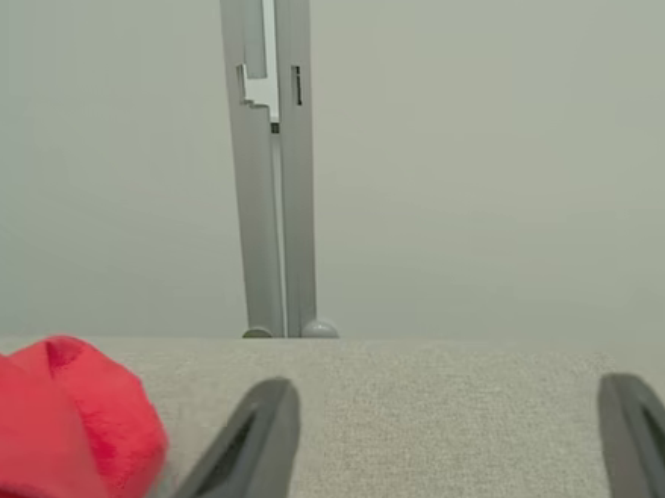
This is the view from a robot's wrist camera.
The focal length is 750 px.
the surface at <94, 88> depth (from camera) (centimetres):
74.8
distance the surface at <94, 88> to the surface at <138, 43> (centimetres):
6.1
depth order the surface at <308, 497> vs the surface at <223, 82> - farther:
surface at <223, 82>
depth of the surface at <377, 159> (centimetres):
75.7
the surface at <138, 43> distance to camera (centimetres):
73.2
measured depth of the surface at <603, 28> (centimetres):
69.7
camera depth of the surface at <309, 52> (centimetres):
73.2
